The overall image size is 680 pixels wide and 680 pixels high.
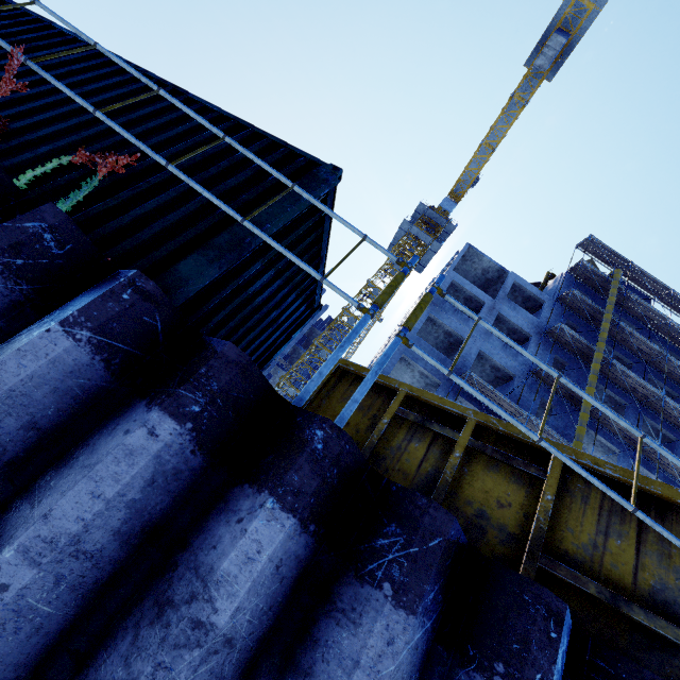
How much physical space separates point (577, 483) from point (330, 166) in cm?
386

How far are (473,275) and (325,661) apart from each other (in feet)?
101

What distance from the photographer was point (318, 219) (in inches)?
158

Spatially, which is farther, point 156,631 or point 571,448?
point 571,448

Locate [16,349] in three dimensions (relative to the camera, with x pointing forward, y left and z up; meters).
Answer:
(1.16, 1.11, -0.03)

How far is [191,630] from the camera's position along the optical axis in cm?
95

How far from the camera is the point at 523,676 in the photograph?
3.64ft

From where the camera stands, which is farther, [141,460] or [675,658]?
[675,658]

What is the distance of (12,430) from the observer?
112 centimetres

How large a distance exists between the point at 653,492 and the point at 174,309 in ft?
12.6

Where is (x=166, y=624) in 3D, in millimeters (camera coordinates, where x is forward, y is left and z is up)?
(967, 494, -809)

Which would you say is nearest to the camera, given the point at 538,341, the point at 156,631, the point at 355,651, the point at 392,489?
the point at 156,631

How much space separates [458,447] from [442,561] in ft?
7.49

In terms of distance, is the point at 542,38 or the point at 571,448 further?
the point at 542,38

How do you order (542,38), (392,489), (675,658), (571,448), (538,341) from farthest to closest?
(542,38)
(538,341)
(571,448)
(675,658)
(392,489)

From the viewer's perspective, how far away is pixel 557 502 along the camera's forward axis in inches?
115

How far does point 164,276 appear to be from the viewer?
2555 millimetres

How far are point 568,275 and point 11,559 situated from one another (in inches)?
1368

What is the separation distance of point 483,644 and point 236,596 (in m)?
0.89

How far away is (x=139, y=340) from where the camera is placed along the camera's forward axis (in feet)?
4.51

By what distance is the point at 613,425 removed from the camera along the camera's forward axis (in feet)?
69.9

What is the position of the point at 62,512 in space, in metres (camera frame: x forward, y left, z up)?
(1.00, 0.82, -0.51)

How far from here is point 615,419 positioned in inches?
84.4
